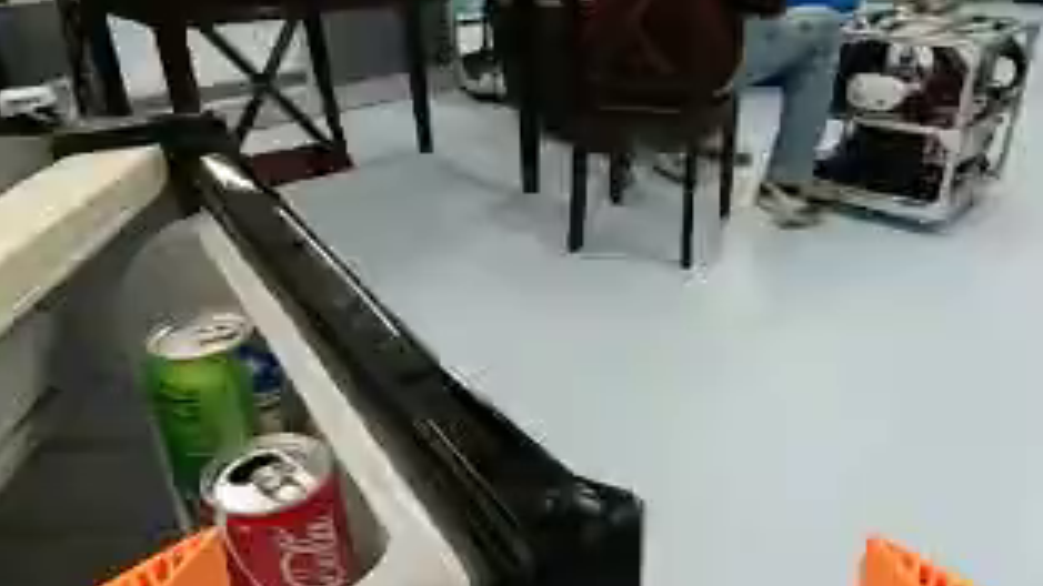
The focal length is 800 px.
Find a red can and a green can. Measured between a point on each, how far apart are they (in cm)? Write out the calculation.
Red can: pixel (271, 491), depth ≈ 32.0 cm
Green can: pixel (191, 357), depth ≈ 38.2 cm
Difference across the image ≈ 8.2 cm
Depth difference = 38.2 - 32.0 = 6.2 cm
Straight-line distance = √(difference across the image² + depth difference²) = √(8.2² + 6.2²) = 10.3 cm
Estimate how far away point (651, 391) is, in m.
1.72
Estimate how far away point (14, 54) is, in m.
2.75
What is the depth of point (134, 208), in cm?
47.5
